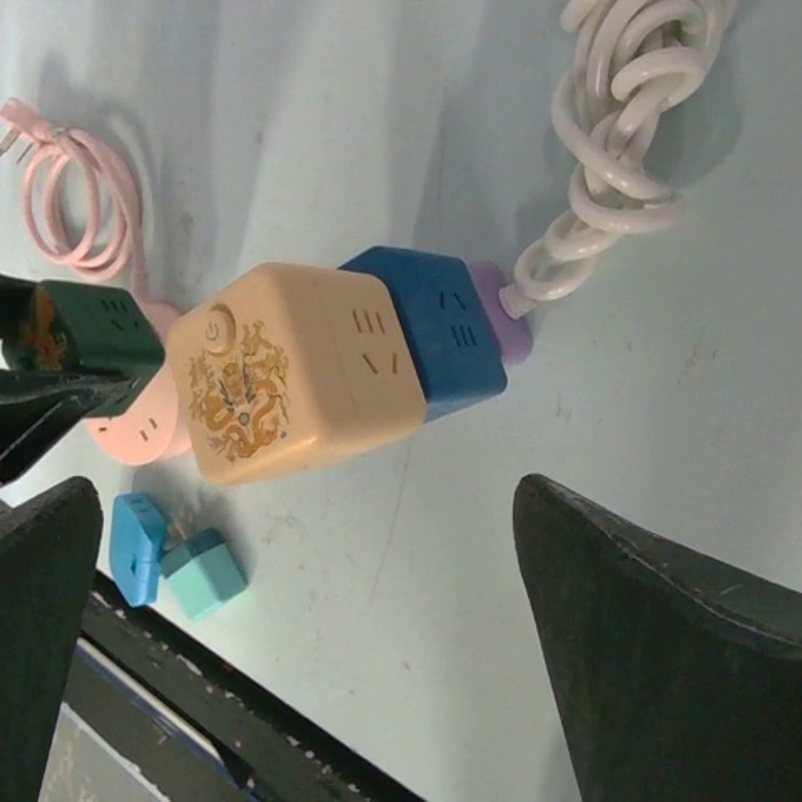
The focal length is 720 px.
fingertip-to-pink round socket at pixel (x=141, y=435) lateral offset (cm; positive means left): +10
measured fingertip distance to the small round button at pixel (x=219, y=324) (cm): 8
depth to the pink round socket at pixel (x=141, y=435) (cm): 44
